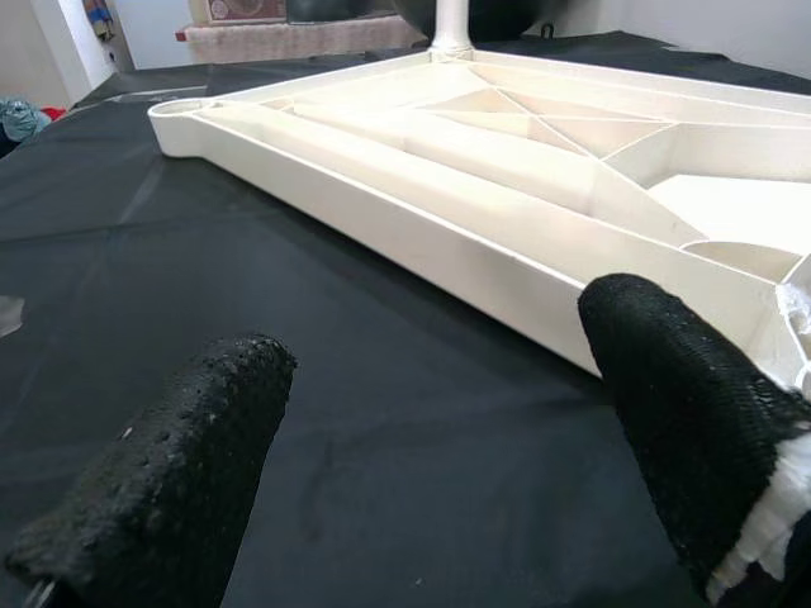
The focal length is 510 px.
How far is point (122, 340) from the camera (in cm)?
24.0
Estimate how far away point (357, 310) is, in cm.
25.4
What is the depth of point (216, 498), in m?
0.069
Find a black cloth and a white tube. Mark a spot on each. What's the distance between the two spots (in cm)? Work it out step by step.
Black cloth: at (451, 468), depth ≈ 17.8 cm
White tube: at (451, 38), depth ≈ 51.9 cm
Gap in the image plane ≈ 32.7 cm
Depth gap = 51.9 − 17.8 = 34.1 cm
Straight-line distance = √(gap in the image plane² + depth gap²) = √(32.7² + 34.1²) = 47.2 cm
